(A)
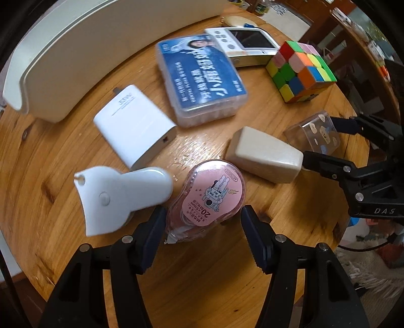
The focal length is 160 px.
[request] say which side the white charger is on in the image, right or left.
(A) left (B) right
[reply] A
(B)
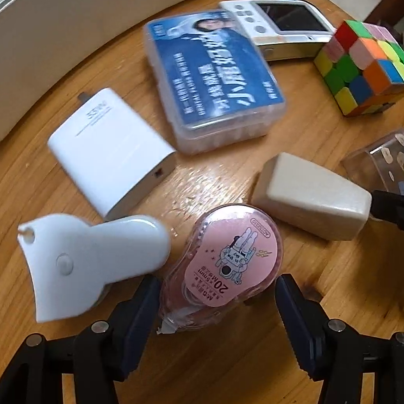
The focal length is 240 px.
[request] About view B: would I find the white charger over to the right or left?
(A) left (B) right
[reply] A
